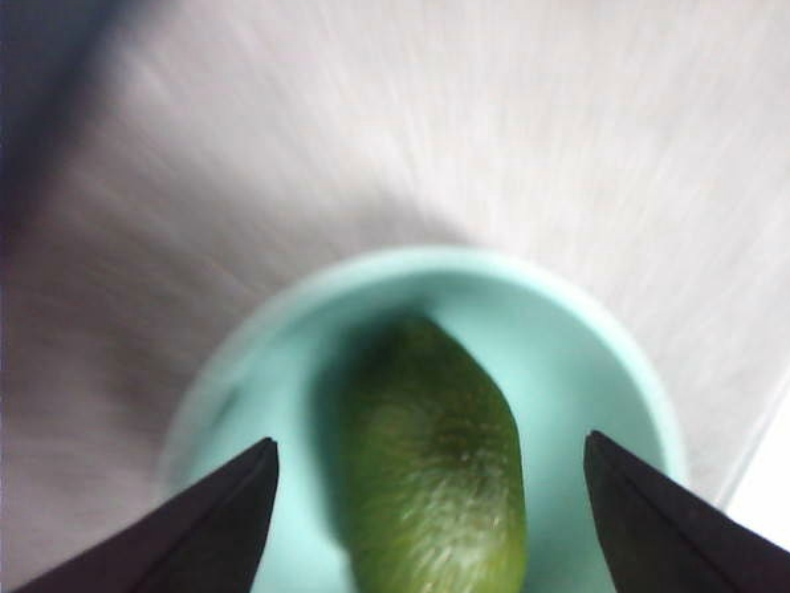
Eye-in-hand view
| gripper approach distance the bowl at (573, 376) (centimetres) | 4.1 |
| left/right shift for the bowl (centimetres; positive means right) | 3.7 |
